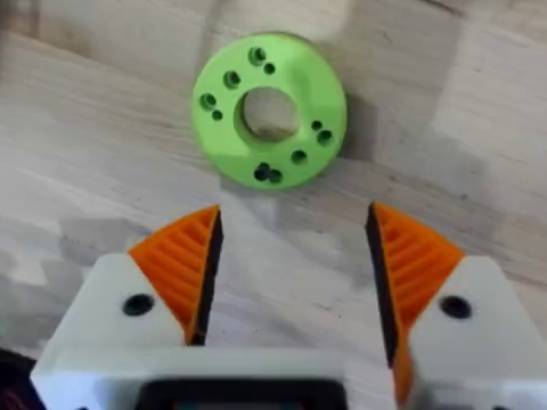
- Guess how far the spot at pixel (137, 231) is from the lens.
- Approximately 30.9 centimeters.
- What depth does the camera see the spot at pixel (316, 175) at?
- Approximately 26.7 centimeters.
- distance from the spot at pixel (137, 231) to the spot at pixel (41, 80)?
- Approximately 11.8 centimeters.
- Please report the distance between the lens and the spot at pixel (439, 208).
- Approximately 26.3 centimeters.
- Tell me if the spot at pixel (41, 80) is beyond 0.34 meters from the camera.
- No.
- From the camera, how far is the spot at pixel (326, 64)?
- Approximately 21.7 centimeters.
